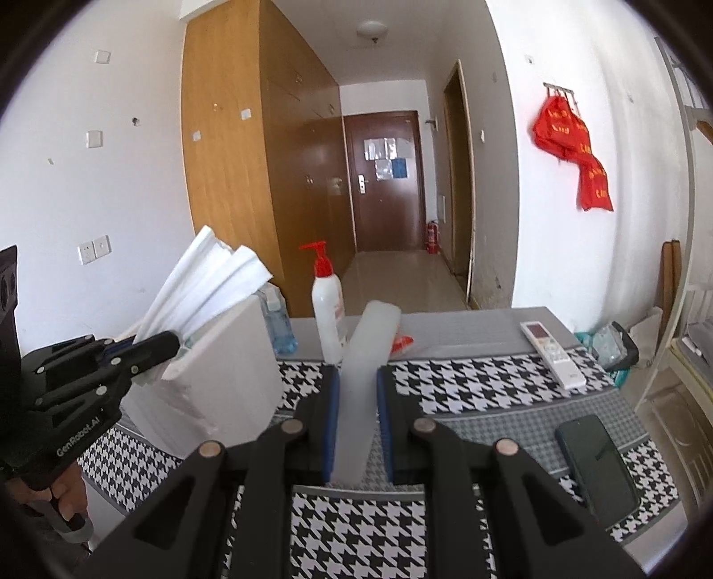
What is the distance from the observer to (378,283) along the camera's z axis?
2.806 metres

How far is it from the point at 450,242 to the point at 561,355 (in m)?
2.676

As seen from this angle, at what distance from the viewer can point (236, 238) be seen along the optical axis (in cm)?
146.2

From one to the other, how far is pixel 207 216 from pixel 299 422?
1699 millimetres

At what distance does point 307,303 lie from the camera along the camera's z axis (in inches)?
75.40

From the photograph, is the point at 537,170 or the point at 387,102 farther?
the point at 387,102

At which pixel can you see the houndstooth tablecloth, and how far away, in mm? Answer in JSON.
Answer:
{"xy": [468, 379], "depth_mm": 375}

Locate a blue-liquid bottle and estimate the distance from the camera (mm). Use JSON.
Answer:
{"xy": [275, 320], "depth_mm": 463}

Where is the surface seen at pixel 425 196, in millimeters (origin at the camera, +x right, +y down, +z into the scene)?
(953, -1477, 3504)

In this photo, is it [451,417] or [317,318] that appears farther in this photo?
[317,318]

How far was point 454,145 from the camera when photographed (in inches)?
86.92

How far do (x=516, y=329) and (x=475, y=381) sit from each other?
0.186 m

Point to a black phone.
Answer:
[596,462]

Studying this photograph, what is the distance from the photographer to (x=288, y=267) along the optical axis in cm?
159.0

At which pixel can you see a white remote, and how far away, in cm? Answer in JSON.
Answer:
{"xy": [552, 351], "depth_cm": 36.2}

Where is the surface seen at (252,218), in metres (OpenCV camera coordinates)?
(-0.586, -0.476, 1.395)

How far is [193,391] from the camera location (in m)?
0.199

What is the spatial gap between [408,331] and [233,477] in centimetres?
47.5

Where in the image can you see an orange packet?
(401, 343)

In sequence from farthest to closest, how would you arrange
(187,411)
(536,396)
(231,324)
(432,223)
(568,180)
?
(432,223), (568,180), (536,396), (231,324), (187,411)

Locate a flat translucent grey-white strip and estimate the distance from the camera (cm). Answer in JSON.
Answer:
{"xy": [365, 365], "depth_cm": 13.3}

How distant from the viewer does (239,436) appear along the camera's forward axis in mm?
260

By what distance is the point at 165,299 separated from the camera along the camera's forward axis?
14.8 cm
